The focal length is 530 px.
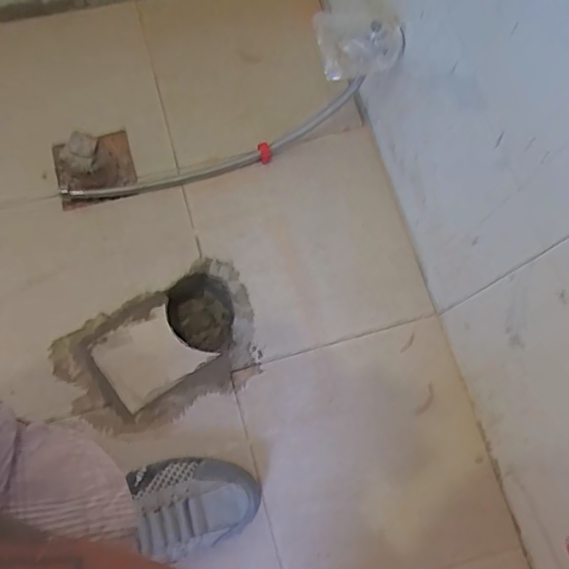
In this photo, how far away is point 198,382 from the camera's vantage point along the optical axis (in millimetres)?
678

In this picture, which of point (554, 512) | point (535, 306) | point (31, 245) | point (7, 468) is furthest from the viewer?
point (31, 245)

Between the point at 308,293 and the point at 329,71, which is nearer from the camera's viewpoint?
the point at 329,71

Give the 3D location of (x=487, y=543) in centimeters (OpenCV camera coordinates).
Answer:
(24.3, 31.0, 63.4)

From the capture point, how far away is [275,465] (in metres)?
0.656

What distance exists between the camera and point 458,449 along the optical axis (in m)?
0.663

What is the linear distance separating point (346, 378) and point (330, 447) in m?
0.088

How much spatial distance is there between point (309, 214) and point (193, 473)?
36.5 cm

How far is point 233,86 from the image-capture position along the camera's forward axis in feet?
2.556

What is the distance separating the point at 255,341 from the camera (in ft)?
2.269

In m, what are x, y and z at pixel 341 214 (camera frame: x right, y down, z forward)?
(0.080, -0.098, 0.743)

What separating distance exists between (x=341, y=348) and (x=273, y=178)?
254mm

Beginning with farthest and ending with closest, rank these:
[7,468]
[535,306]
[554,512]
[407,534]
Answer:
[407,534] → [554,512] → [535,306] → [7,468]

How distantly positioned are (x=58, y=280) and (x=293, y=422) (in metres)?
0.358

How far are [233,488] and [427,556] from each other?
0.251 metres

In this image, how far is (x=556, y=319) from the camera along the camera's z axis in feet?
1.504

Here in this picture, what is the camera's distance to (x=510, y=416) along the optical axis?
0.586 m

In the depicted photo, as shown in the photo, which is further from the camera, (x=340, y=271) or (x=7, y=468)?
(x=340, y=271)

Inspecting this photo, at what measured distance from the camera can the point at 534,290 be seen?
0.480 metres

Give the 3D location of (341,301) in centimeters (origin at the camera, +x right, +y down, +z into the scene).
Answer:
(7.5, 2.2, 70.0)

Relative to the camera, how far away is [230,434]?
650mm

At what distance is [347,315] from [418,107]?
10.63 inches

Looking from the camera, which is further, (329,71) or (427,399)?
(427,399)
